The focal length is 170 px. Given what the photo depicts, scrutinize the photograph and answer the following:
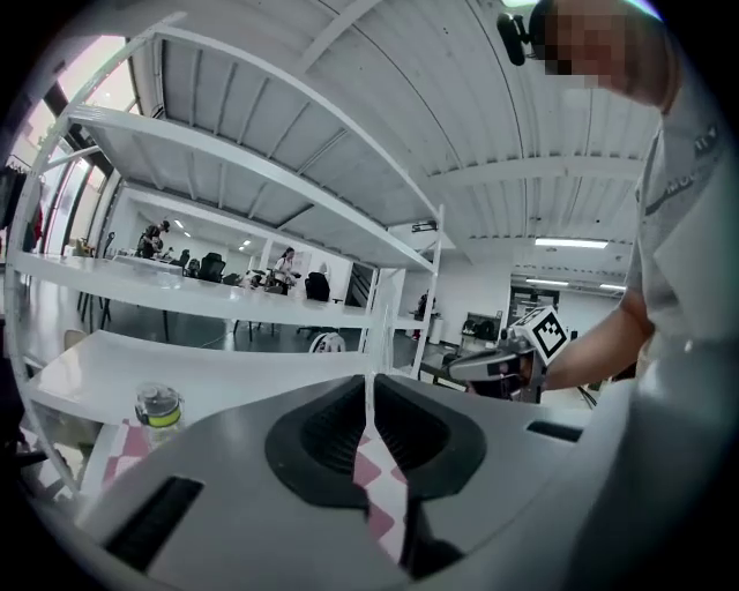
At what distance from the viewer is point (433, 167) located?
191.8cm

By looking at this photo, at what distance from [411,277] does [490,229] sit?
2527 mm

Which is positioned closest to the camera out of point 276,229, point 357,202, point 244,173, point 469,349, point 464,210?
point 244,173

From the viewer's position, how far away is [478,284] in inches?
166.97

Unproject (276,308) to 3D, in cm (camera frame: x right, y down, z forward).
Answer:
(-28.6, 4.9, 49.8)

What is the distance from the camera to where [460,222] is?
3.085 meters

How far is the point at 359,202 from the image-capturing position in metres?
1.327

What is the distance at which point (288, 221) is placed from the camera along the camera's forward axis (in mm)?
844

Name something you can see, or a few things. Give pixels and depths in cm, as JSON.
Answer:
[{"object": "table", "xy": [437, 361], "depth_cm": 157.9}]

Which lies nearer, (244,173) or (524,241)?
(244,173)

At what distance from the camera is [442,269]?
4.734m

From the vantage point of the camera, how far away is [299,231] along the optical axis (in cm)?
100.9

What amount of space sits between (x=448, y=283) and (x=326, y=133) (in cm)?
465.8

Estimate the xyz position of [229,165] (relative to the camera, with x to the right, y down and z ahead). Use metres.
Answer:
(-0.401, -0.365, 0.350)

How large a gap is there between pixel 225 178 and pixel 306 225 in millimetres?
465

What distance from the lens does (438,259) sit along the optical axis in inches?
51.60

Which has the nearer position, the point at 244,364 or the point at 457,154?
the point at 244,364

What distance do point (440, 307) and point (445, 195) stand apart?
3048mm
